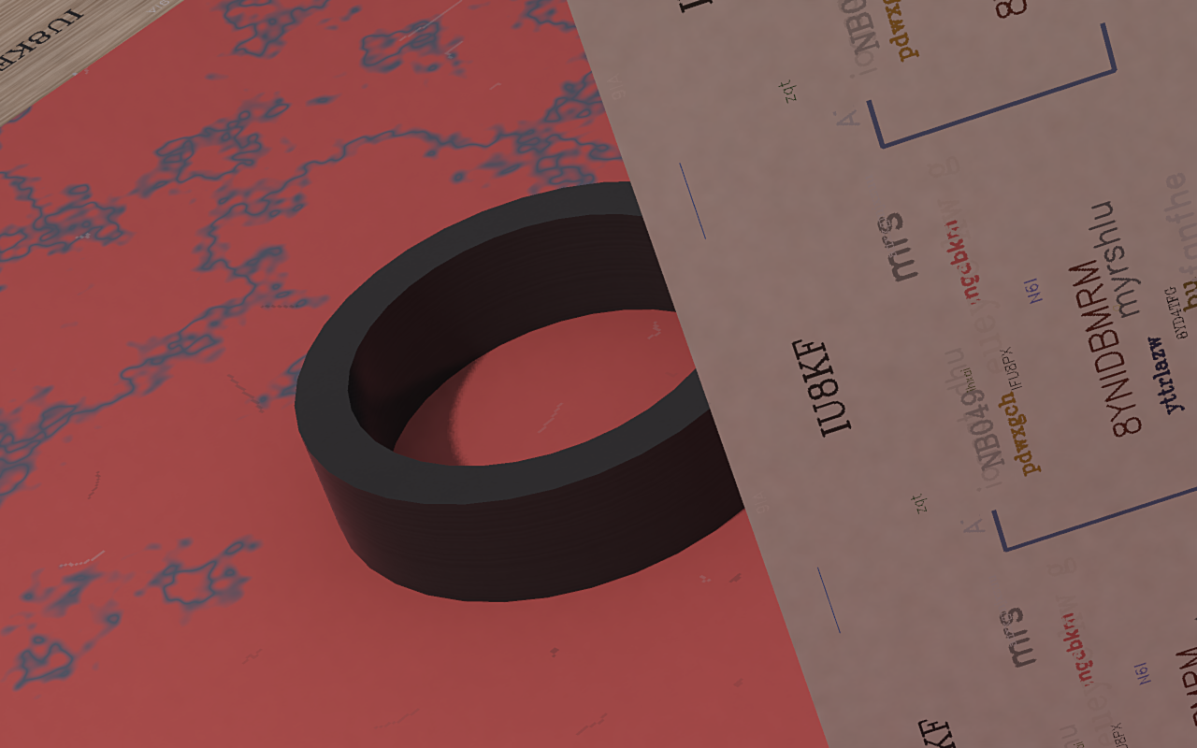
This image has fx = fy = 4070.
### I'm wondering how far the spot at (111,478) is from the spot at (561,454). [inches] Leave out the unit.
4.8

### Along the viewing direction, how far away is the spot at (878,195) in inches? Leave out the unit.
15.5

### From this vantage point, how far off is the spot at (465,459) in inches? Leave out the unit.
31.1

### Would you say the spot at (111,478) lies more than 10in from where the camera is?
Yes

### What distance is the spot at (295,328) from the camera at in inches? Leave out the unit.
33.2

### How much distance separates the camera from the spot at (609,255) in inches? Leave out the unit.
31.8

### What is the depth value of the spot at (517,542) in inches? Leave out the unit.
29.2

### Distance of the spot at (561,454) from the lens in inches? Leave out the unit.
29.2

